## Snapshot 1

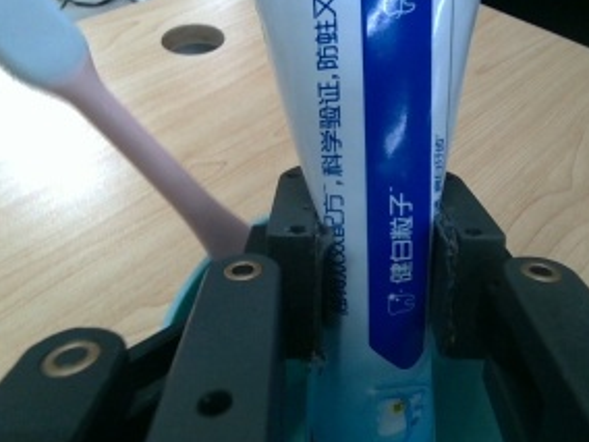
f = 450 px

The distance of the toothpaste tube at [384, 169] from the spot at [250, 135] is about 8.5 inches.
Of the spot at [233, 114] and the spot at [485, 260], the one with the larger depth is the spot at [233, 114].
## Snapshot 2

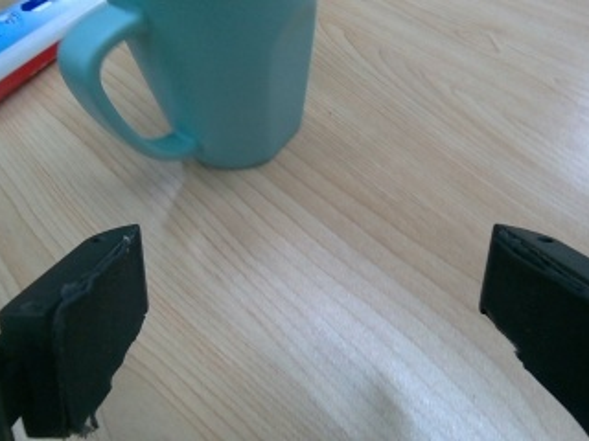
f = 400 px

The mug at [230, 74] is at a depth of 6.1 inches.
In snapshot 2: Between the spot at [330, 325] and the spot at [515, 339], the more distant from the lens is the spot at [330, 325].
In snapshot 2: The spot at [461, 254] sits 7.2 inches from the camera.
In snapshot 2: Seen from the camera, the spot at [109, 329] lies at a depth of 2.8 inches.
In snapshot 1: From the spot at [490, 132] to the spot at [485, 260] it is 9.7 inches.
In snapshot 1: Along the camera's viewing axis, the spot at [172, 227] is 9.5 inches out.
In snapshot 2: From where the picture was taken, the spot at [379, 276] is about 7.0 inches away.
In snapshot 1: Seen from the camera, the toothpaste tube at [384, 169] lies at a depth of 3.2 inches.
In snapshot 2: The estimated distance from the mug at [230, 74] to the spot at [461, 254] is 5.0 inches.
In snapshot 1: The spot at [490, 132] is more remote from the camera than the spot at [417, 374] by 7.9 inches.
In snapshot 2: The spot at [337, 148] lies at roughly 8.6 inches from the camera.
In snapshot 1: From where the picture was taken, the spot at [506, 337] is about 2.7 inches away.
